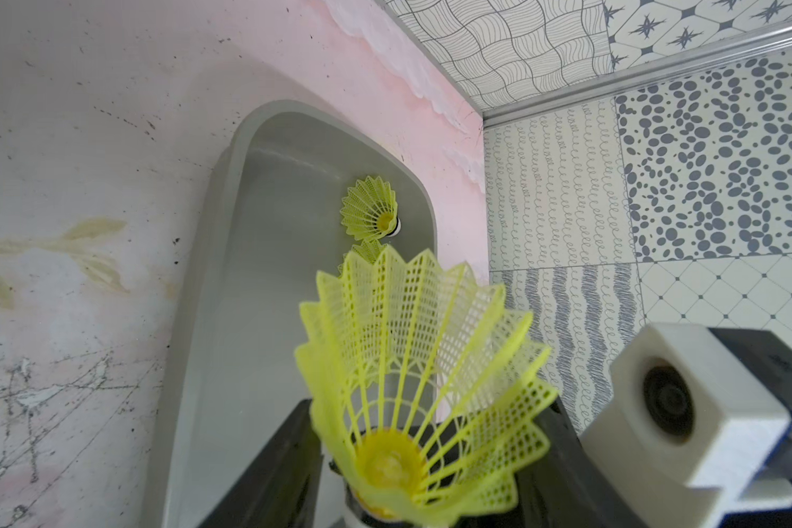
How far are the gripper fingertips from the neon-yellow plastic shuttlecock @ 369,211? A rough figure will do. Reply in plain English.
The straight-line distance between the gripper tips and the neon-yellow plastic shuttlecock @ 369,211 is 30 centimeters.

